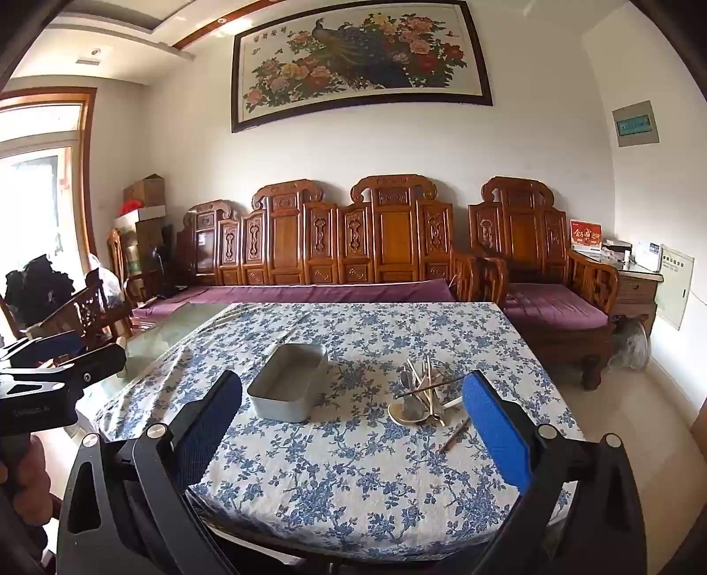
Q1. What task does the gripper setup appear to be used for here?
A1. It seems to be for picking up the utensils piled on the table and putting them in the empty container.

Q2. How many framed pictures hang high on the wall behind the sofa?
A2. There is one framed picture hanging above the sofa.

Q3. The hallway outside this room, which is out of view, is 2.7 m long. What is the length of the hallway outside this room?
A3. The hallway is 2.7 m long.

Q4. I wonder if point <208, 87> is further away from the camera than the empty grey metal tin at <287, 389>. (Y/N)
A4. Y

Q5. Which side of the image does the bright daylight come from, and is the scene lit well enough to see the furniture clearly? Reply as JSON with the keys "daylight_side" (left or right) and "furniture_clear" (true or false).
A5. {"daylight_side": "left", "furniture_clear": true}

